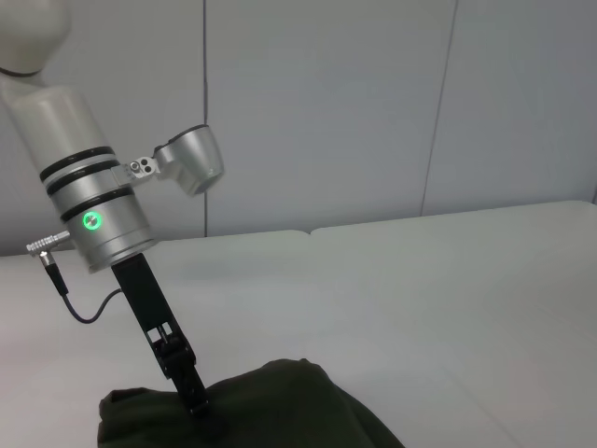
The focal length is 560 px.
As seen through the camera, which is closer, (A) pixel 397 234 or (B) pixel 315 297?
(B) pixel 315 297

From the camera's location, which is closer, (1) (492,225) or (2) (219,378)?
(2) (219,378)

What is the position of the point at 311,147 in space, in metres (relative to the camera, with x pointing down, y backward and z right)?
(-0.120, -0.851, 0.011)

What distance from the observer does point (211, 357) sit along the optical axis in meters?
0.564

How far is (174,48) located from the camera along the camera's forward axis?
2.385ft

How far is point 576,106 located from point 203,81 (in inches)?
25.65

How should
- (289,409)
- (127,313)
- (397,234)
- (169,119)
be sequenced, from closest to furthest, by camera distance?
(289,409), (127,313), (169,119), (397,234)

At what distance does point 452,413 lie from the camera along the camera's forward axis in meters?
0.513

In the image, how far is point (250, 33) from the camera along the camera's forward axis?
0.752 meters

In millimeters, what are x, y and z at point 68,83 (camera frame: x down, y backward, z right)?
(-176, -702, -289)

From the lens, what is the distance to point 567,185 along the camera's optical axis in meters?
1.067

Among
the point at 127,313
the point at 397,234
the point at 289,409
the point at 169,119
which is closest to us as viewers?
the point at 289,409

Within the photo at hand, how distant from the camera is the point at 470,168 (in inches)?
38.35

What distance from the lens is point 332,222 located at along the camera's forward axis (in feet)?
3.021

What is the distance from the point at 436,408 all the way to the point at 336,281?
244 millimetres

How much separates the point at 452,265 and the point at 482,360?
0.223 m

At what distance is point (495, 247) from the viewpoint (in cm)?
86.4

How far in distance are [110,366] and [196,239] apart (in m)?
0.300

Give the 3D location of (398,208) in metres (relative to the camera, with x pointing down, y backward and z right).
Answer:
(-0.030, -0.957, 0.161)

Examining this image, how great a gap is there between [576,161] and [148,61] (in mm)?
774

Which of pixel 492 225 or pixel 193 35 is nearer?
pixel 193 35

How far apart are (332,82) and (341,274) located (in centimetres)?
28.2

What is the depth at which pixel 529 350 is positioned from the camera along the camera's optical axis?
61.4 cm
